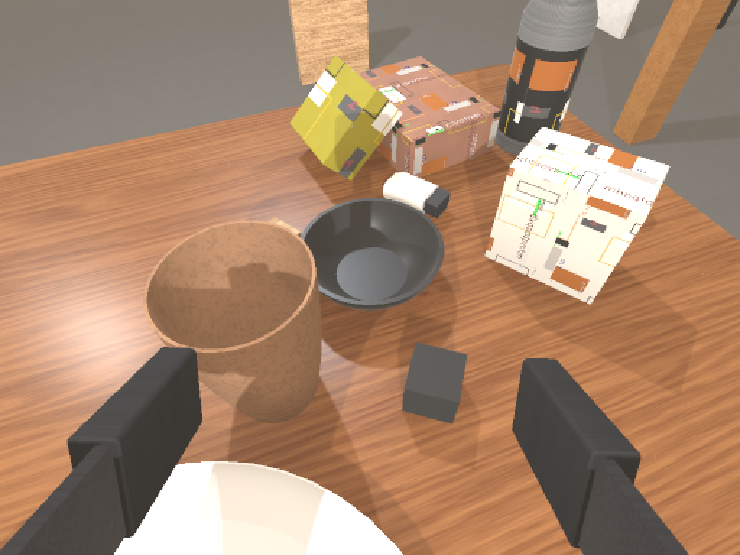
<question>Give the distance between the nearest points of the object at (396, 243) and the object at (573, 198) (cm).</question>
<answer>3.8 cm</answer>
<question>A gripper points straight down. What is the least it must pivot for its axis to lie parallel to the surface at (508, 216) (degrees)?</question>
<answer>0 degrees</answer>
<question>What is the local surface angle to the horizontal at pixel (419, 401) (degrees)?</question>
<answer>89 degrees</answer>
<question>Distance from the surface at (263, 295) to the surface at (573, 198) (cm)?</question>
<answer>18.7 cm</answer>
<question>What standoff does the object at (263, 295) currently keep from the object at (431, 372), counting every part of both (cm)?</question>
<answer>4.7 cm</answer>
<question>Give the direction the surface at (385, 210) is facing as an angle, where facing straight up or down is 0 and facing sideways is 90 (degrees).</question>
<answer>68 degrees</answer>
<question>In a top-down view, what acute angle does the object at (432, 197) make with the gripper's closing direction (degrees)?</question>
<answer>35 degrees</answer>
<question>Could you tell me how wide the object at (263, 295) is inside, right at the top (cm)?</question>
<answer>6.8 cm</answer>
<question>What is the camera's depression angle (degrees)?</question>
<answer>50 degrees</answer>
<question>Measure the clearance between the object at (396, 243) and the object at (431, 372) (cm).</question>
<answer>2.9 cm</answer>
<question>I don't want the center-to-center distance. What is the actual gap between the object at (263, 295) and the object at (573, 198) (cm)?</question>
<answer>14.0 cm</answer>
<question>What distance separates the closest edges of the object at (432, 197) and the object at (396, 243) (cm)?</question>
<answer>2.7 cm</answer>
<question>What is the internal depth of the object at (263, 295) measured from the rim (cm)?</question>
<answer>9.6 cm</answer>
